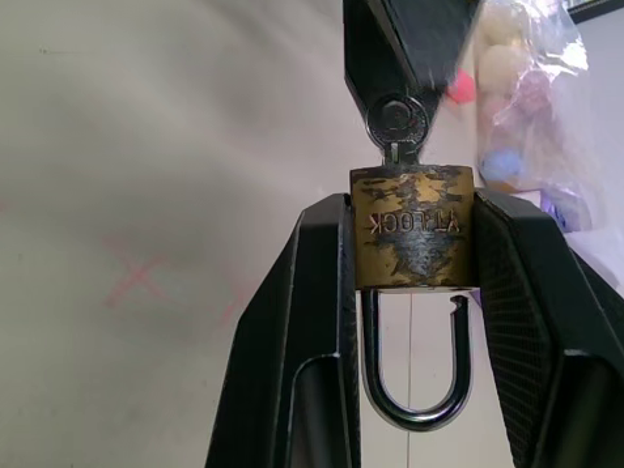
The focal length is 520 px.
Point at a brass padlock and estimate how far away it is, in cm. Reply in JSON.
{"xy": [412, 209], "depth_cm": 9.3}
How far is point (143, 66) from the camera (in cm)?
20.5
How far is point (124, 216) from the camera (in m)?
0.182
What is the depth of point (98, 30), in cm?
19.2
